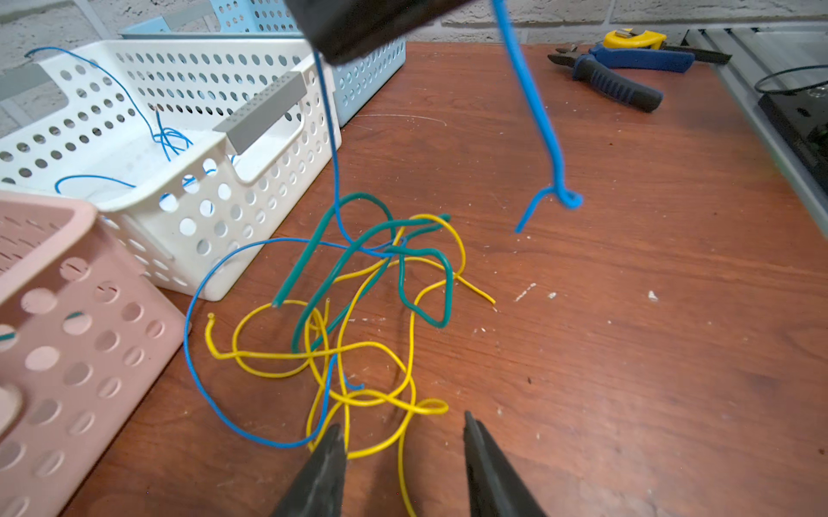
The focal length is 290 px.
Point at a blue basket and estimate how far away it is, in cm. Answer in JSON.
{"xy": [251, 18], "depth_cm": 46.0}
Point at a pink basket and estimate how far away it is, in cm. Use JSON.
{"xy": [90, 327], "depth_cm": 12.2}
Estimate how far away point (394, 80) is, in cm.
38.9
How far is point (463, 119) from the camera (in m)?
0.311
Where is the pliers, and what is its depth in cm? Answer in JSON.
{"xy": [591, 65], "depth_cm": 32.1}
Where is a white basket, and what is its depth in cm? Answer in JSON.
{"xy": [179, 230], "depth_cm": 15.0}
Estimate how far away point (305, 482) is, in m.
0.070
